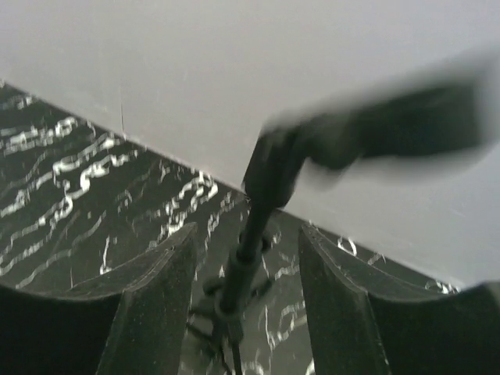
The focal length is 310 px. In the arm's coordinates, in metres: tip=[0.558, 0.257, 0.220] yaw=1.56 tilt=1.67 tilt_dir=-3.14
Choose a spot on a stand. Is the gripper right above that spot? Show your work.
Stand: pixel (230, 293)
Going straight down, the gripper lands at: (246, 233)
Offset right in the picture ≈ 0.002 m
Offset up in the picture ≈ 0.006 m (measured parallel to the ground, though from here the point appears below the landing spot)
Picture right, in the arm's axes = (cos(yaw), sin(yaw)) = (cos(1.56), sin(1.56)) = (0.011, 1.000)
Picture up, in the arm's axes = (-sin(yaw), cos(yaw)) = (-1.000, 0.011)
Move = offset right × picture right + offset up × picture up = 0.002 × (0.011, 1.000) + 0.006 × (-1.000, 0.011) = (-0.006, 0.002) m
Target = tip + move = (0.558, 0.257) + (-0.006, 0.002) = (0.552, 0.259) m
Distance to move = √((-0.006)² + 0.002²) = 0.006 m
Lined up (within 0.02 m)? 0.006 < 0.02, so yes
